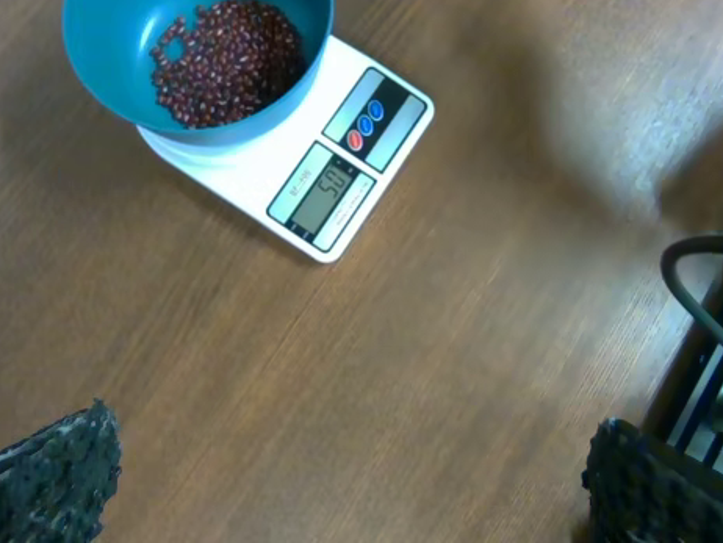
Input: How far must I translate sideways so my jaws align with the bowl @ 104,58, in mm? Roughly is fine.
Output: Left by 172 millimeters.
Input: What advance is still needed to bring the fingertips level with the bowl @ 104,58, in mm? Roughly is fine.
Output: 290 millimeters.
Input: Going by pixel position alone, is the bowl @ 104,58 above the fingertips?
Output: Yes.
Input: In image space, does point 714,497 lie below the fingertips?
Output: Yes.
